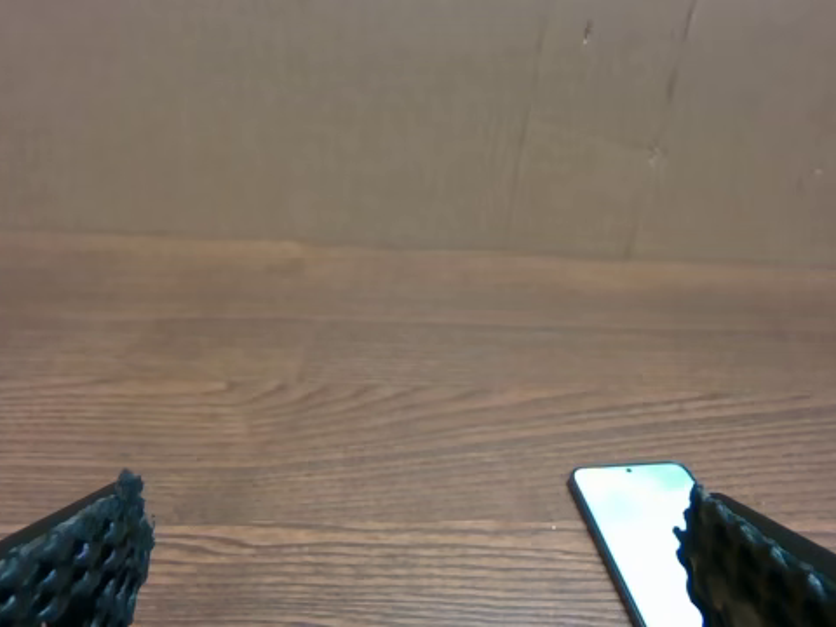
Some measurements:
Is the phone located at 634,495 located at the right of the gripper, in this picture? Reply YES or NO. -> YES.
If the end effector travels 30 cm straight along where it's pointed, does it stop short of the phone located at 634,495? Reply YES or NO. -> NO.
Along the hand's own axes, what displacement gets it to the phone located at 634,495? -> Right 12.3 cm, down 16.4 cm, forward 17.5 cm.
